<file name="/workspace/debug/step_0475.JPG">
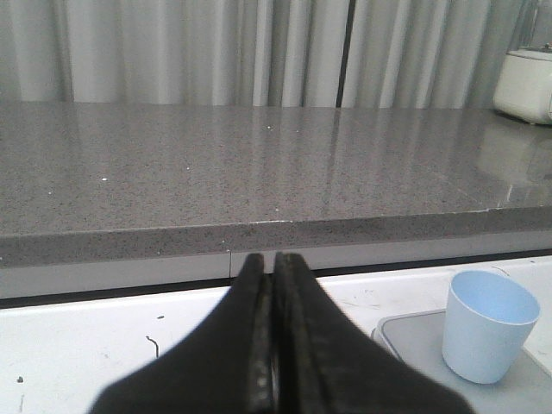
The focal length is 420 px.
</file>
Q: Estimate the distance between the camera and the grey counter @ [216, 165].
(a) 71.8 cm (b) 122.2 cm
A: (a)
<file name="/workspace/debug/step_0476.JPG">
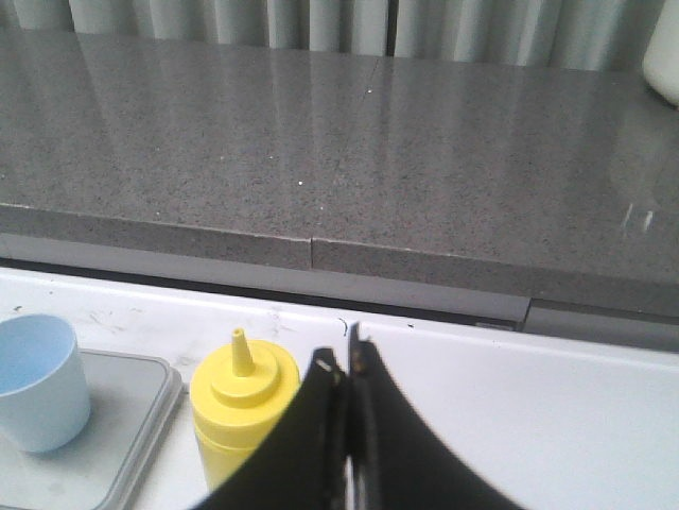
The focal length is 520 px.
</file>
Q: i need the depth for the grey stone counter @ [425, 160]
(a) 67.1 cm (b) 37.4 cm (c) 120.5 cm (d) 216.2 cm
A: (a)
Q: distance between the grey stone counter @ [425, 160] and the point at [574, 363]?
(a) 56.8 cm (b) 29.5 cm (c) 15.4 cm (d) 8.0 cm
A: (b)
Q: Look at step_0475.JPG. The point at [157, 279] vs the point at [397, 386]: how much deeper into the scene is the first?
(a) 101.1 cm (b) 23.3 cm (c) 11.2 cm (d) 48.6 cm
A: (d)
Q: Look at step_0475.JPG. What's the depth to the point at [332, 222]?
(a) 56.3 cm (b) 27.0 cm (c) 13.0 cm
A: (a)
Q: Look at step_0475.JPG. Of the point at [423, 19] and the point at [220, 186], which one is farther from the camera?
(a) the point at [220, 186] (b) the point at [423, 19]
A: (b)
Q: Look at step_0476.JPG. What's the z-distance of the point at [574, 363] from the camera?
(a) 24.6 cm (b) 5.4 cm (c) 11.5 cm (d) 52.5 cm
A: (d)
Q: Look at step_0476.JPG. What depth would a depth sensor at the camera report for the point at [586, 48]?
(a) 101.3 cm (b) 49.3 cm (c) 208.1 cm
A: (a)
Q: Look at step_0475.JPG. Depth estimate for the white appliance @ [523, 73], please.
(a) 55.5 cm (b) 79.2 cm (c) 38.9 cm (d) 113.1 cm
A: (d)
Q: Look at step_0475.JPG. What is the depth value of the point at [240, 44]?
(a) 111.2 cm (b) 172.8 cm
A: (a)
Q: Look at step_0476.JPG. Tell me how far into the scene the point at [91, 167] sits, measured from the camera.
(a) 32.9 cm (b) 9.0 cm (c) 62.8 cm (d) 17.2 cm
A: (c)
